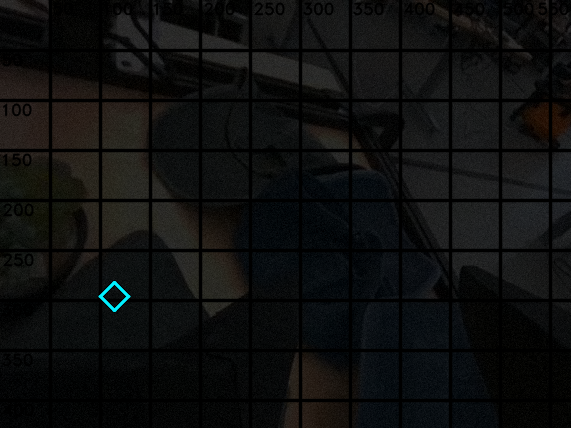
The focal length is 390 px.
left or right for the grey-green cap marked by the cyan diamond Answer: left
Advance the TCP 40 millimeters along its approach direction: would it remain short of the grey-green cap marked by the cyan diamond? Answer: Yep.
